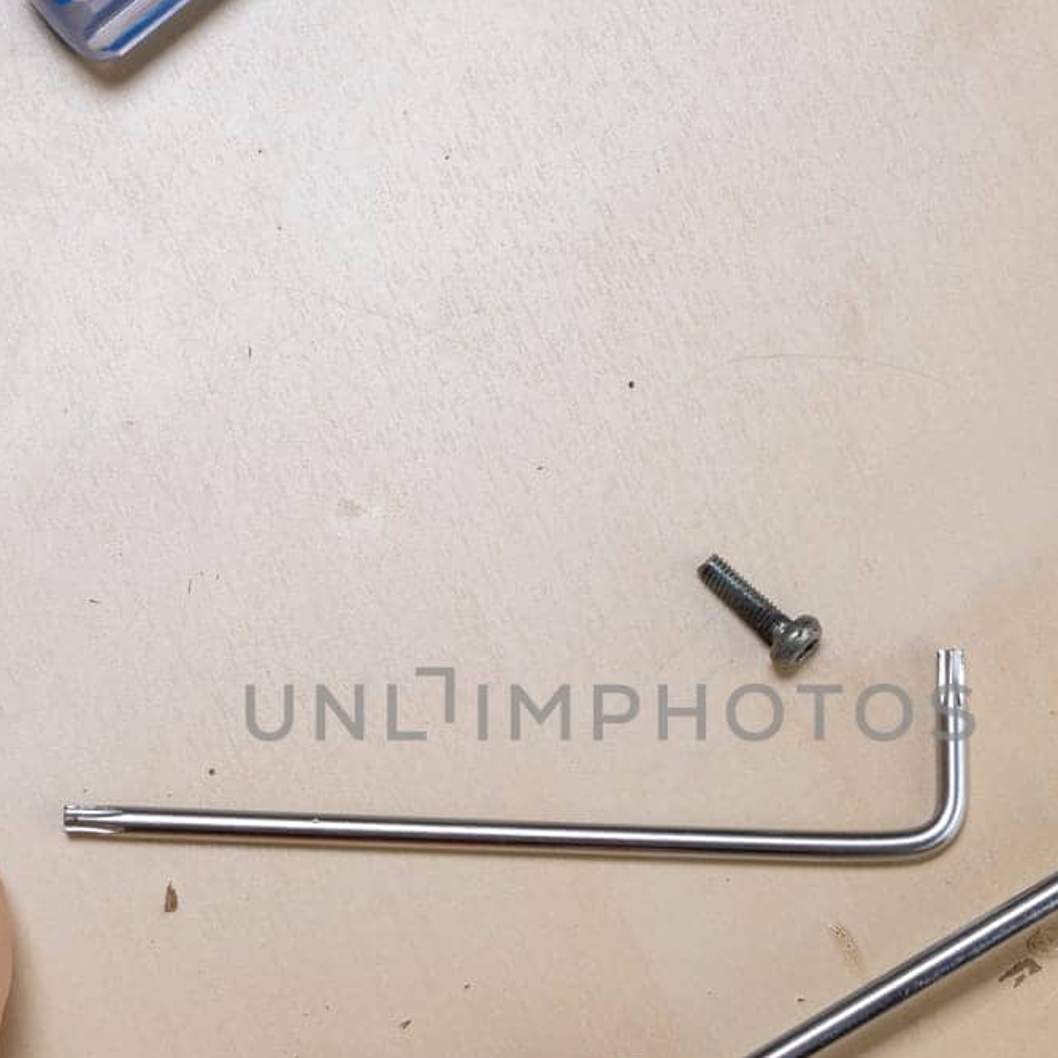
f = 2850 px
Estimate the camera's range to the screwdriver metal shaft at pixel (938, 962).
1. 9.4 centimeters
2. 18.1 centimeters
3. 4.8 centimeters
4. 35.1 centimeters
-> 4.
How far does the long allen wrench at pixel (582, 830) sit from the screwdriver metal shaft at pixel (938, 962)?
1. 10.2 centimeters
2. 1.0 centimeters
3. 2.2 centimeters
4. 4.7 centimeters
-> 4.
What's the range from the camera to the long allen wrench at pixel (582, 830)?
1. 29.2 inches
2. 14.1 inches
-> 2.
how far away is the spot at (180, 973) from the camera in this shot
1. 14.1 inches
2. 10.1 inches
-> 1.
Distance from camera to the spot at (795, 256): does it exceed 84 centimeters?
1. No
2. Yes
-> 1.
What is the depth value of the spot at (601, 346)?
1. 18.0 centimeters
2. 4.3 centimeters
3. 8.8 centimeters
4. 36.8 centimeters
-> 4.
